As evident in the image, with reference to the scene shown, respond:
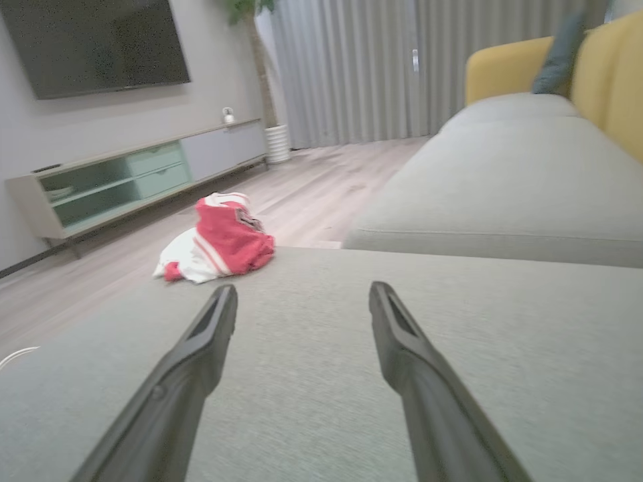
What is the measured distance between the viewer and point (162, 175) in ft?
7.613

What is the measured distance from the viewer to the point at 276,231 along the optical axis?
5.611 feet

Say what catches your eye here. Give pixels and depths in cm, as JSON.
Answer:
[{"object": "garment", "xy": [217, 239], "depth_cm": 45.2}, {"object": "low TV cabinet", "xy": [137, 181], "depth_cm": 215.6}]

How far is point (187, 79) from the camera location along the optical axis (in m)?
2.773

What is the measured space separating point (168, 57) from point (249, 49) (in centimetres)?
123.0

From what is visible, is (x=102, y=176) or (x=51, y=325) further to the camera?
(x=102, y=176)

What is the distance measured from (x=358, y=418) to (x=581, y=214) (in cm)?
50.9

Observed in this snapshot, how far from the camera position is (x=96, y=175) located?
2.025 meters

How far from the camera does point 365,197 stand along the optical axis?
1996mm

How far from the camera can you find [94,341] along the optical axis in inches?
14.32

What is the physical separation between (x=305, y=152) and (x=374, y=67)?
1147mm

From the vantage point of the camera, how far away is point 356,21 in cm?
352.8

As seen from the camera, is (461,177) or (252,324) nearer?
(252,324)

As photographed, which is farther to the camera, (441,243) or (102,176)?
(102,176)

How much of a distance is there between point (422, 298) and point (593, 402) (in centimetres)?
15.4

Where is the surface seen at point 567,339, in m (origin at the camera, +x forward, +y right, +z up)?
(0.250, 0.184, -0.074)

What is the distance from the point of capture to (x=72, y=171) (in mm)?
1896

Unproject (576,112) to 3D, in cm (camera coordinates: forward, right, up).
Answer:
(142.2, 103.5, 52.0)
